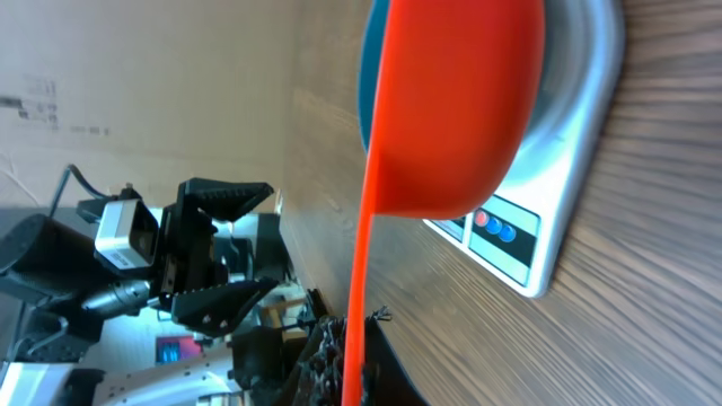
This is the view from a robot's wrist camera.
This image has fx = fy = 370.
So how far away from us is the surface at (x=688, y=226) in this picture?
Approximately 181 mm.
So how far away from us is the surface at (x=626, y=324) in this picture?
Approximately 206 mm.
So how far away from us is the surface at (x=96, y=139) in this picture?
Approximately 865 mm.
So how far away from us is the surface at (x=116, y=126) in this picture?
Approximately 868 mm.
